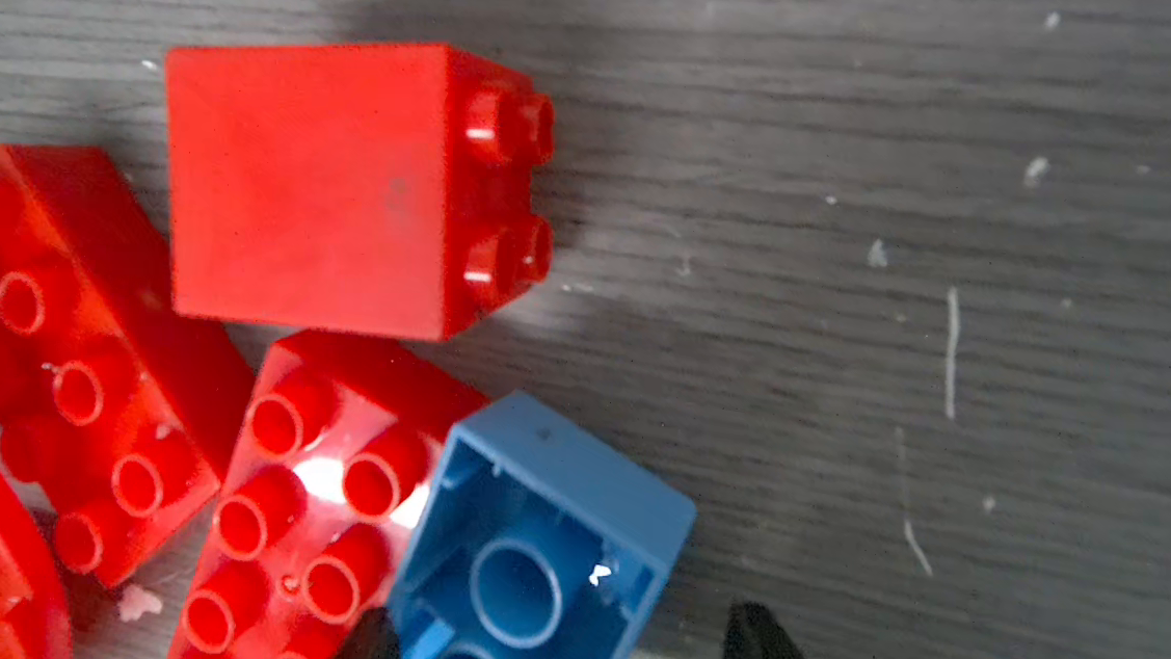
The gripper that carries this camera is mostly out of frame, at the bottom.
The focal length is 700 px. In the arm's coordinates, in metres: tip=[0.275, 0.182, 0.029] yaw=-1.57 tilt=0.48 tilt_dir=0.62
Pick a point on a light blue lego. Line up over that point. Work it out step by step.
Light blue lego: pixel (544, 549)
Spot straight below the gripper: (584, 637)
Gap right in the picture ≈ -0.004 m
Gap up in the picture ≈ 0.014 m
Picture right, in the arm's axes = (cos(yaw), sin(yaw)) = (cos(-1.57), sin(-1.57)) = (0.001, -1.000)
Picture up, in the arm's axes = (-sin(yaw), cos(yaw)) = (1.000, 0.001)
Move = gap right * picture right + gap up * picture up = -0.004 * (0.001, -1.000) + 0.014 * (1.000, 0.001) = (0.014, 0.004) m
New position = tip + move = (0.275, 0.182) + (0.014, 0.004) = (0.289, 0.186) m
Distance to move = sqrt(0.014^2 + 0.004^2) = 0.015 m
Lined up already (within 0.02 m)? 0.015 < 0.02, so yes
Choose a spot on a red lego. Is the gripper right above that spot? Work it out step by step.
Red lego: pixel (351, 159)
Spot straight below the gripper: (584, 637)
Gap right in the picture ≈ -0.022 m
Gap up in the picture ≈ 0.060 m
Picture right, in the arm's axes = (cos(yaw), sin(yaw)) = (cos(-1.57), sin(-1.57)) = (0.001, -1.000)
Picture up, in the arm's axes = (-sin(yaw), cos(yaw)) = (1.000, 0.001)
Move = gap right * picture right + gap up * picture up = -0.022 * (0.001, -1.000) + 0.060 * (1.000, 0.001) = (0.060, 0.022) m
New position = tip + move = (0.275, 0.182) + (0.060, 0.022) = (0.335, 0.204) m
Distance to move = sqrt(0.060^2 + 0.022^2) = 0.064 m
Lined up (within 0.02 m)? 0.064 >= 0.02, so no
